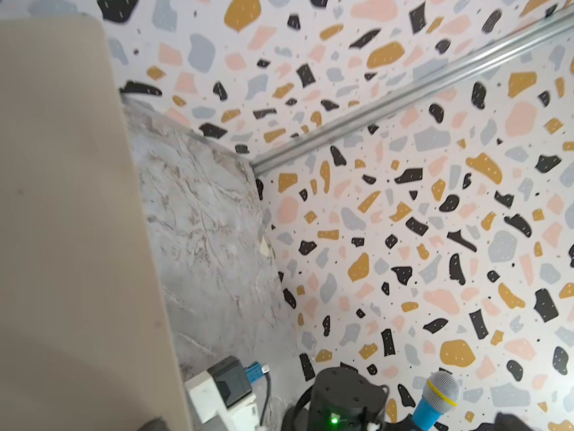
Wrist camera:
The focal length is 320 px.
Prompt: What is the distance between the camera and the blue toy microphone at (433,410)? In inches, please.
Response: It's 17.0 inches away.

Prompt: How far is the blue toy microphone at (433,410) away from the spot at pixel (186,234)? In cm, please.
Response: That's roughly 43.0 centimetres.

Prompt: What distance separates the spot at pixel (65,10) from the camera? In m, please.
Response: 0.371 metres.

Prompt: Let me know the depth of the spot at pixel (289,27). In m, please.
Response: Roughly 0.453 metres from the viewpoint.

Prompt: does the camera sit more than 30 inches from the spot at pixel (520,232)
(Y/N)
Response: N

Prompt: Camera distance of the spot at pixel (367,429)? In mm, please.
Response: It's roughly 253 millimetres from the lens.

